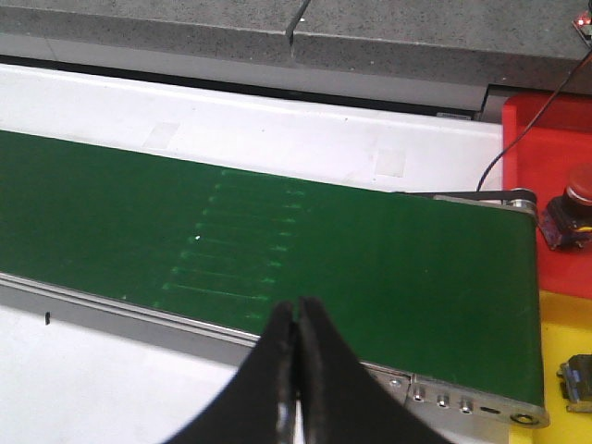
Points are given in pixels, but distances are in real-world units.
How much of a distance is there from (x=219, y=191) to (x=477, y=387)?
0.798 feet

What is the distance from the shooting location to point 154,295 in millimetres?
333

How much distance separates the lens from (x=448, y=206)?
1.198 feet

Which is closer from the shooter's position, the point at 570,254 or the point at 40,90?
the point at 570,254

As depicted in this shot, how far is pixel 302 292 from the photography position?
326mm

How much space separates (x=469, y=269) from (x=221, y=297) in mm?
180

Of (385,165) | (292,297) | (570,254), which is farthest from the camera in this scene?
(385,165)

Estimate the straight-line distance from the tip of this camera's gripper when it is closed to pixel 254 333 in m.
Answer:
0.20

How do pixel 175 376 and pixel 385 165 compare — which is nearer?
pixel 175 376

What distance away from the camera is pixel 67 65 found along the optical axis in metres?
0.66

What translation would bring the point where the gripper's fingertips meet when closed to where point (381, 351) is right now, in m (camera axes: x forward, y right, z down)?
(0.179, 0.054, 0.059)

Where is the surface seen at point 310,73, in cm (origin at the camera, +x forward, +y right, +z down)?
(54.9, 2.1, -16.6)

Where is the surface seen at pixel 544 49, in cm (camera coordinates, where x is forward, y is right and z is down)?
(45.4, 24.8, -16.0)

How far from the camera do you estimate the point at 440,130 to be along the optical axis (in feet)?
1.72

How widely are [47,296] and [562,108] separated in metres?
0.53

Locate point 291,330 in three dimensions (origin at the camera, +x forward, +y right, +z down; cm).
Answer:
(9.5, 0.0, 2.5)

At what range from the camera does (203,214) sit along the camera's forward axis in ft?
1.24

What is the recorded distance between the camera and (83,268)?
0.35m

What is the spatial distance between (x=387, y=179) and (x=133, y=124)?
1.050 feet

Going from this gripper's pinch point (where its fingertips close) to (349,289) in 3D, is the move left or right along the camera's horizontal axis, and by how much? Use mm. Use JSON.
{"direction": "right", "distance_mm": 37}

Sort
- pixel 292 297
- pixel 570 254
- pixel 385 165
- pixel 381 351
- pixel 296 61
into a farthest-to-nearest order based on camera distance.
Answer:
pixel 296 61
pixel 385 165
pixel 570 254
pixel 292 297
pixel 381 351

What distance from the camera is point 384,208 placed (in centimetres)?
36.8

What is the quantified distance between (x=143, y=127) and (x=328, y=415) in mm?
552

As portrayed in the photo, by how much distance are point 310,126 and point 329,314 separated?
11.43 inches

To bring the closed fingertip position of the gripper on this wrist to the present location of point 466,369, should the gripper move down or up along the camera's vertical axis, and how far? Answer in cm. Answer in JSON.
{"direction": "down", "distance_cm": 6.6}

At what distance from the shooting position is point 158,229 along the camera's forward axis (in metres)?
0.37

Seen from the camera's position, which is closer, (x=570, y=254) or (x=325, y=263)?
(x=325, y=263)
